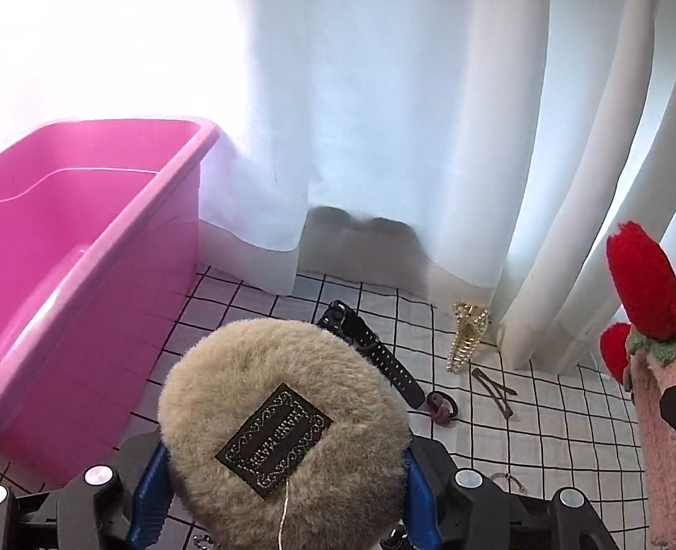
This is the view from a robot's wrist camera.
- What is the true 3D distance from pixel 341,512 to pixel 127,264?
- It's about 21.6 cm.
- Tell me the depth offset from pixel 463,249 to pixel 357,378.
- Looks like -29.3 cm.
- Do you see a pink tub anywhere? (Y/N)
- Y.
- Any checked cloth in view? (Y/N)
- Y.
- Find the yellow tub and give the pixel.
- I'd need a view that shows the yellow tub, and this one doesn't.
